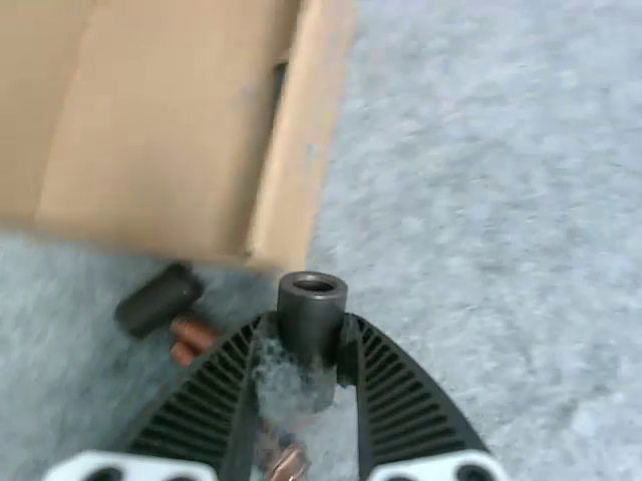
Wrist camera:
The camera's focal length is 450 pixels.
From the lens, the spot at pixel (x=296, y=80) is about 15 cm away.
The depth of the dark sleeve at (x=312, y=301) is 11 cm.
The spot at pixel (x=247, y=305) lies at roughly 19 cm from the camera.
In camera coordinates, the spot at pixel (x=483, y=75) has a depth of 19 cm.
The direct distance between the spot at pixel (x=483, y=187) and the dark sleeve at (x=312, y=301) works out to 10 cm.
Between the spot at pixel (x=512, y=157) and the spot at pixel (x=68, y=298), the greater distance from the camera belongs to the spot at pixel (x=68, y=298).
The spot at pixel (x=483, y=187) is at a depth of 18 cm.
